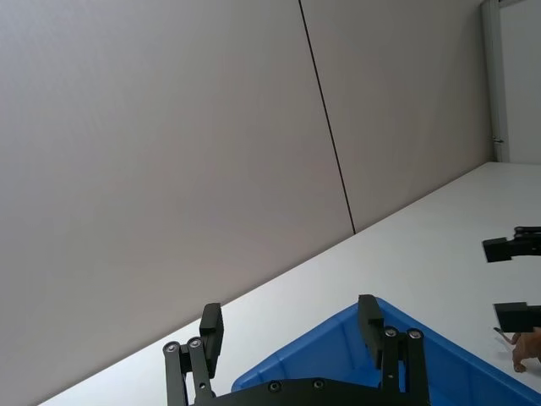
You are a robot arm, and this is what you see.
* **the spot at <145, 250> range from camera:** 19 inches
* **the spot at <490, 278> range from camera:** 17 inches
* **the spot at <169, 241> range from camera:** 19 inches
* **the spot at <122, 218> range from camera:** 18 inches
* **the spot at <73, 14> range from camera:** 16 inches
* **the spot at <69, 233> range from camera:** 17 inches
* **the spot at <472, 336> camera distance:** 14 inches
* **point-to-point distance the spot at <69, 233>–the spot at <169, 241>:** 5 inches
